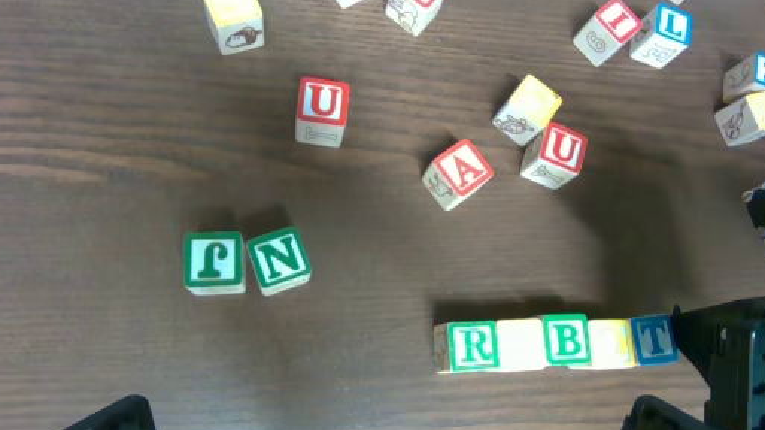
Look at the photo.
**Question:** To protect a centred gripper from the green cube at (x=213, y=260), on which side should a bumper pad go, right or left? Format: JSON
**Answer:** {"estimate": "left"}

**Question:** To push the green cube at (x=213, y=260) out of the shot without it ever being centred, should the camera turn right or left? Format: JSON
**Answer:** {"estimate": "right"}

